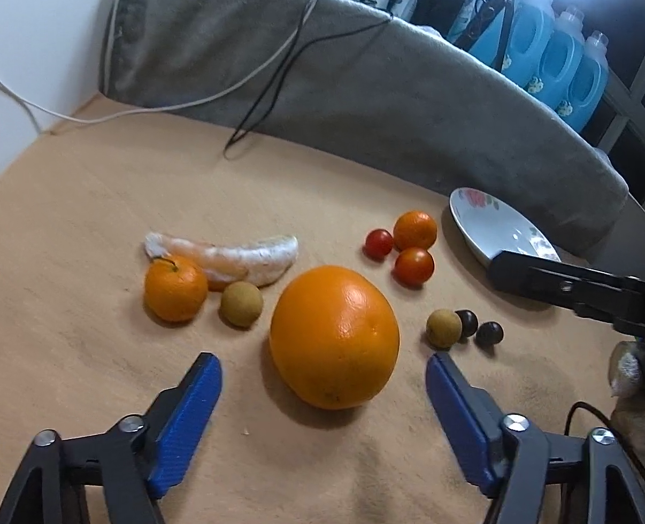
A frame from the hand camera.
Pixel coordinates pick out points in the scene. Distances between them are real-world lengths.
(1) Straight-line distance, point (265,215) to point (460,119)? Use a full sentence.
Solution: The 3D distance between point (265,215) and point (460,119) comes to 27.4 centimeters.
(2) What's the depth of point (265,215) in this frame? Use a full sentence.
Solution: From the lens, point (265,215) is about 26.6 centimeters away.
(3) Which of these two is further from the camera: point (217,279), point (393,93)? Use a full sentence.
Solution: Between point (217,279) and point (393,93), the greater distance from the camera belongs to point (393,93).
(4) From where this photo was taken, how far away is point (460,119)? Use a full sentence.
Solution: In this image, the depth of point (460,119) is roughly 35.7 centimeters.
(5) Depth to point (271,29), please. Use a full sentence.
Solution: The z-distance from the camera to point (271,29) is 29.0 centimeters.
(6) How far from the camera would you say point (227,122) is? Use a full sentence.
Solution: The distance from the camera to point (227,122) is 36.4 centimeters.
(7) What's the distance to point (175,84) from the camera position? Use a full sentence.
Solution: Point (175,84) appears at a camera distance of 32.7 centimeters.
